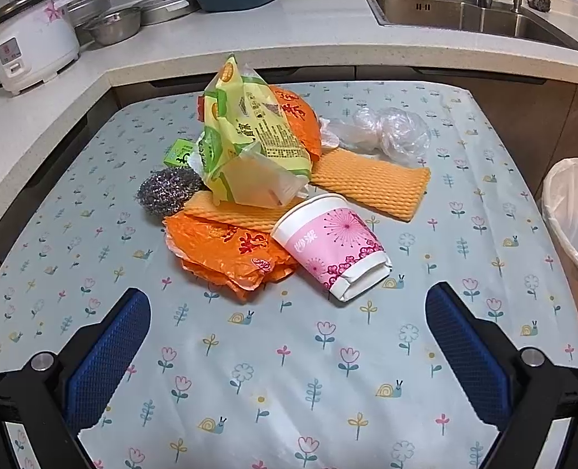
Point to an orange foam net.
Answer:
(370, 177)

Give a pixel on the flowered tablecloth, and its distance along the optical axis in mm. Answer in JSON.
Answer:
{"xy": [311, 410], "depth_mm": 231}

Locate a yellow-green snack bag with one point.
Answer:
(253, 138)

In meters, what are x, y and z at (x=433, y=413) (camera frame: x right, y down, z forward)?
(0.106, 0.137, 0.214)

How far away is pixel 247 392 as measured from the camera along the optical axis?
245 mm

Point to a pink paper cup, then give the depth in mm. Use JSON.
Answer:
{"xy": [331, 248], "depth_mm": 283}

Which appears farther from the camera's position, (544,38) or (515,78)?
(544,38)

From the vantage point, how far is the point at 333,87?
0.538 m

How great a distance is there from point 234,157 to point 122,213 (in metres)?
0.211

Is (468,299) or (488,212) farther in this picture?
(488,212)

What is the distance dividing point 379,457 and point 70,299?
1.085 ft

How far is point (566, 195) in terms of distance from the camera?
42.5 cm

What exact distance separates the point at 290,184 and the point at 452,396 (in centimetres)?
21.9

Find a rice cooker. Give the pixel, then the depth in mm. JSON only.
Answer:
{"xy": [28, 41], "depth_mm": 511}

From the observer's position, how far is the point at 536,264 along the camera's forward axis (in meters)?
0.276

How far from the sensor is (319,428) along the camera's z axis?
8.70 inches

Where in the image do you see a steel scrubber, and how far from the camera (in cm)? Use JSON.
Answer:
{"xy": [168, 191], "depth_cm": 34.5}

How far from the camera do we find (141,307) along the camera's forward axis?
106mm

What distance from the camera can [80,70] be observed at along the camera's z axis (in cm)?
61.7

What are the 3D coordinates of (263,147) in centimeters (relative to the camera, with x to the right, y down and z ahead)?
(-2.2, -7.6, 29.2)

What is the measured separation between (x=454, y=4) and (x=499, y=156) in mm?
750

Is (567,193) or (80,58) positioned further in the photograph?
(80,58)

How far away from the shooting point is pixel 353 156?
390 millimetres
